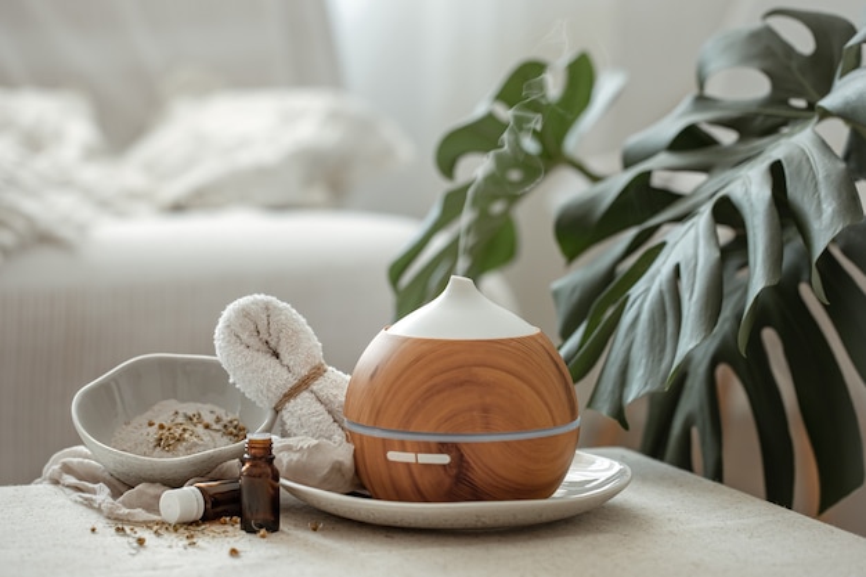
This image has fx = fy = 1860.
> Longest visible extent of the white ceramic bowl?
Approximately 0.14 meters.
> Please tell me how long the white ceramic tray is.
Approximately 0.21 meters.
> Need the closer of the white pillow at (266,147) and the white ceramic bowl to the camera.
The white ceramic bowl.
> Where along the depth axis is the white linen cloth, counting from the camera?
Approximately 1.21 meters.
> In this image, is the wooden essential oil diffuser narrower than 0.06 meters? Reply YES or NO.
NO.
> camera to the wooden essential oil diffuser distance pls
Approximately 1.15 meters.
